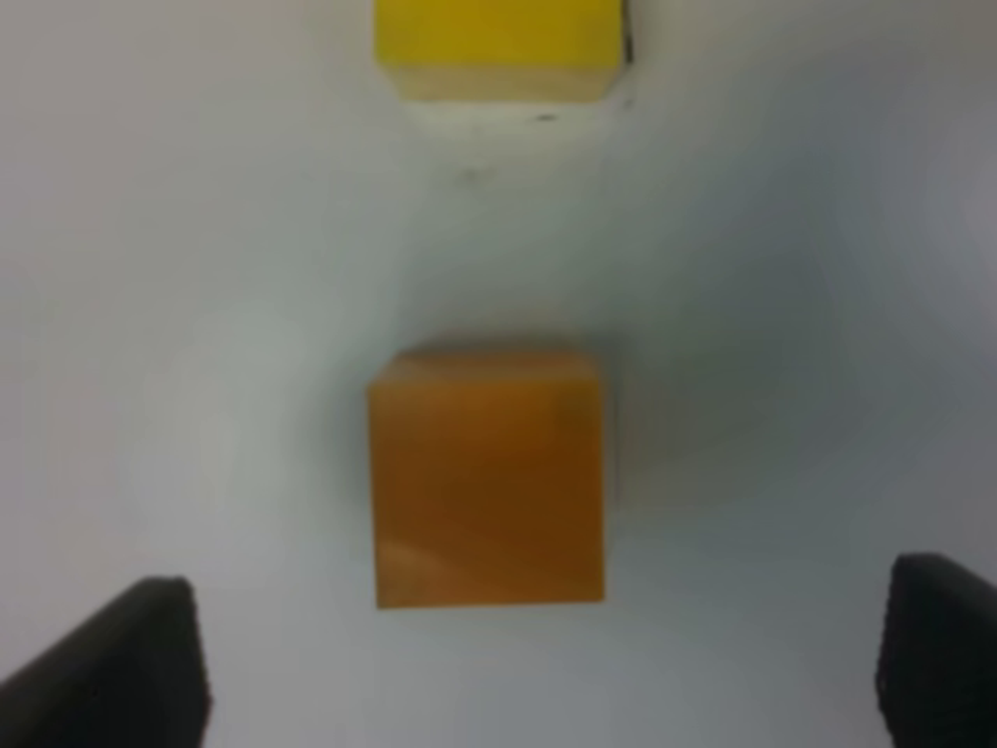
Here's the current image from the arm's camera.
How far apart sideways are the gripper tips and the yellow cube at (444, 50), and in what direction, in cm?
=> It comes to 1.0 centimeters to the left.
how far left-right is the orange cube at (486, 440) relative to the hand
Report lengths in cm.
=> I'd say 0.4 centimeters to the left.
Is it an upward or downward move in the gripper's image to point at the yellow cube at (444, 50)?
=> Up, in the camera frame.
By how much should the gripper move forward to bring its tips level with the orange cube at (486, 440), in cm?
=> Close to 4.9 centimeters.
